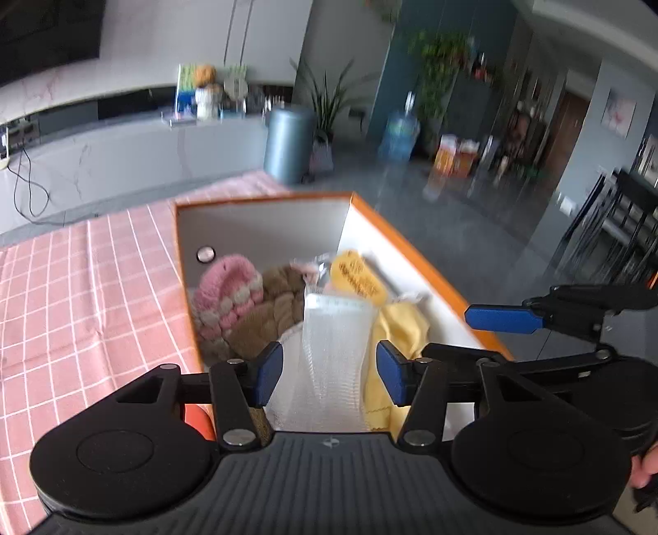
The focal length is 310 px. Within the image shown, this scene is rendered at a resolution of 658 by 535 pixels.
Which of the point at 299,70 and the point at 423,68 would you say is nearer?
the point at 299,70

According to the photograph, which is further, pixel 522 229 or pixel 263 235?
pixel 522 229

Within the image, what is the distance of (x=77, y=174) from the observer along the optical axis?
963mm

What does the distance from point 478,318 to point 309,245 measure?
226 millimetres

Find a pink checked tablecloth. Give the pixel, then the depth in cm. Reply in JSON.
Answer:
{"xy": [82, 288], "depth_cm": 28.8}

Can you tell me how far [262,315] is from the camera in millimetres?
266

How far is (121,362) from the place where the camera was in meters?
0.238

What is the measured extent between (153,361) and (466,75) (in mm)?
2854

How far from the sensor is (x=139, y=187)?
4.029 feet

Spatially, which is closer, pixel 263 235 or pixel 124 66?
pixel 263 235

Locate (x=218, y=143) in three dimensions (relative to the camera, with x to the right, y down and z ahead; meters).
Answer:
(-0.570, -0.658, 1.378)

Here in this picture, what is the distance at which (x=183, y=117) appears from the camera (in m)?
1.286

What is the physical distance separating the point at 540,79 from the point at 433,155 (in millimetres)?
3068

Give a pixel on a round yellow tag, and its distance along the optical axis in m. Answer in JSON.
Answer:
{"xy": [355, 277], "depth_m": 0.325}

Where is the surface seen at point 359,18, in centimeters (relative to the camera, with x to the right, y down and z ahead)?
(19.0, -173.3, 153.8)

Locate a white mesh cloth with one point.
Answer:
[335, 341]

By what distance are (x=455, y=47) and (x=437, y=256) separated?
1.924 m

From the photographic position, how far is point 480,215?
6.257 ft

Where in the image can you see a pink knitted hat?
(228, 292)

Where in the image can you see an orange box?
(415, 255)

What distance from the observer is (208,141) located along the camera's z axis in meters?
1.336

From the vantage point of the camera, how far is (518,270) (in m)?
1.468

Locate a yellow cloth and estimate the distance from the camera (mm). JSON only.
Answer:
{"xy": [401, 329], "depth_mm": 251}
